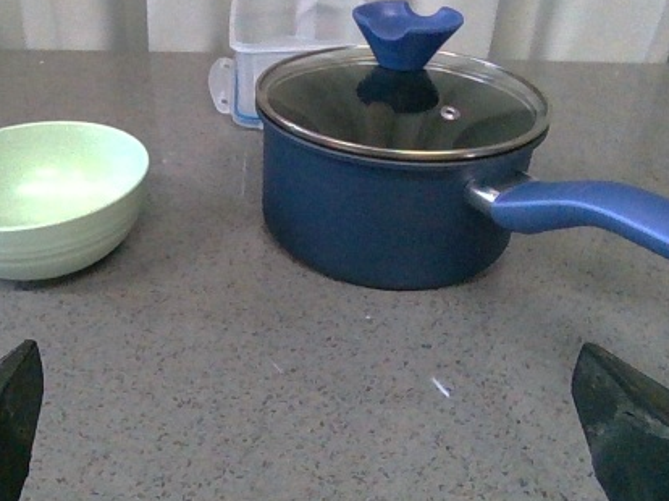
Measured against the claw, the long blue handle at column 631, row 227 lies right.
For the fingertips to be even with the long blue handle at column 631, row 227, the arm must advance 148 mm.
